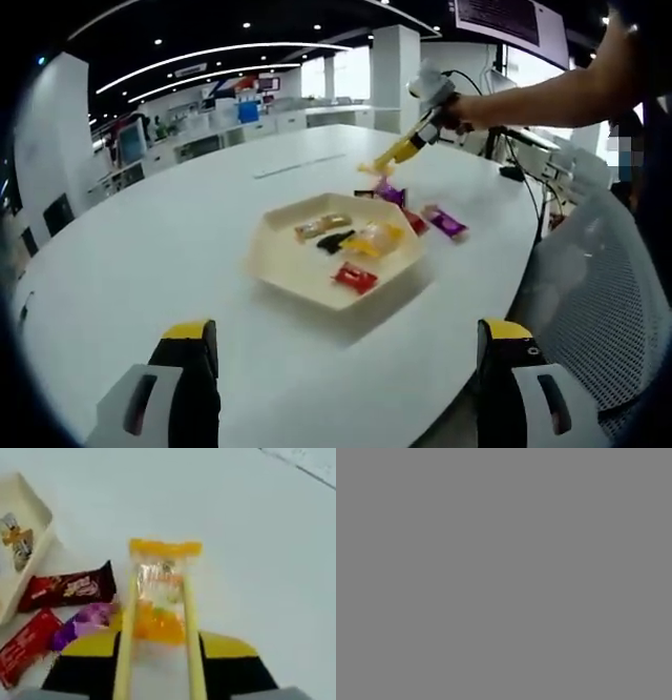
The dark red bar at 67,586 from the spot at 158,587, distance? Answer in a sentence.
distance from the dark red bar at 67,586 to the spot at 158,587 is roughly 9.6 centimeters
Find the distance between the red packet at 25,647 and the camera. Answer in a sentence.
In camera coordinates, the red packet at 25,647 has a depth of 17.9 centimeters.
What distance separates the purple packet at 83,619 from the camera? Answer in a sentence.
The camera is separated from the purple packet at 83,619 by 18.6 centimeters.
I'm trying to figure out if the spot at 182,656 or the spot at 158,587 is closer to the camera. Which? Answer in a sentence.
Depth-wise, of the spot at 182,656 and the spot at 158,587, the nearer is the spot at 158,587.
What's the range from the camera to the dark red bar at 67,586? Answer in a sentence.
From where the picture was taken, the dark red bar at 67,586 is about 20.4 centimeters away.
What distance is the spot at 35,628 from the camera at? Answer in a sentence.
The camera sees the spot at 35,628 at a depth of 18.6 centimeters.
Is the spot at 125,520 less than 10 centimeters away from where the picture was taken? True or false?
False.
